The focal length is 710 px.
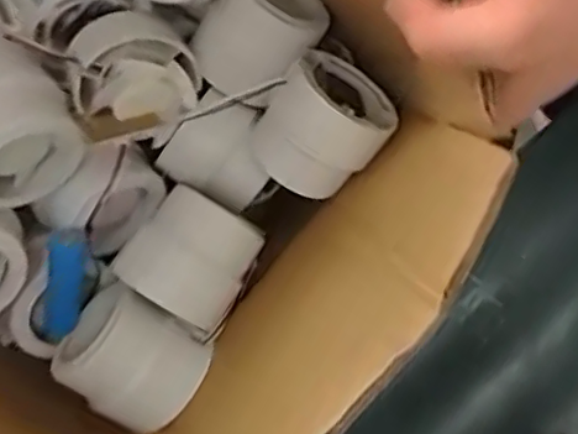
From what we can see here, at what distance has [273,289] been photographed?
340 mm

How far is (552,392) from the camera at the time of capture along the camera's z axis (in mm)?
399

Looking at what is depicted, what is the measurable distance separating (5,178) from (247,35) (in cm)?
11.8

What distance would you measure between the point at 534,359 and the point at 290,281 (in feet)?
0.576

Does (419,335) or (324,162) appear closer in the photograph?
(419,335)

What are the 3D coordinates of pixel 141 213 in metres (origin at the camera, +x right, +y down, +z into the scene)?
(-0.070, -0.003, 0.364)

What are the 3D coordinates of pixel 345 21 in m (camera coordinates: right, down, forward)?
(0.027, -0.093, 0.334)

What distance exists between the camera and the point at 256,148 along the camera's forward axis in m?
0.339

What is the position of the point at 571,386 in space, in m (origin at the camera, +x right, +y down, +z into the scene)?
(0.160, 0.097, 0.395)

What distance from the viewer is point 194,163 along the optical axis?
1.142 ft

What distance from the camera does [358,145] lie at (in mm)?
314

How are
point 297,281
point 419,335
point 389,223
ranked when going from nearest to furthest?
1. point 419,335
2. point 389,223
3. point 297,281

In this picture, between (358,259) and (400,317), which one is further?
(358,259)

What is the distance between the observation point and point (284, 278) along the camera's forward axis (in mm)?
339

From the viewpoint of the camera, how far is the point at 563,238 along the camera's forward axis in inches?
17.26

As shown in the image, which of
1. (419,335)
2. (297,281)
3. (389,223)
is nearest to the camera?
(419,335)

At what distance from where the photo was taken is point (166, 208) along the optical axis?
13.46 inches

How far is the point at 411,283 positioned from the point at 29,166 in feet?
0.553

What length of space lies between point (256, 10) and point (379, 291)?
14.0cm

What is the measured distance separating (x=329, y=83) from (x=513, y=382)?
217 mm

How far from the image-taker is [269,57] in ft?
1.083

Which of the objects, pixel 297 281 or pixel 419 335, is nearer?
pixel 419 335

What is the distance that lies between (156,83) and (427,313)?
15.3 centimetres
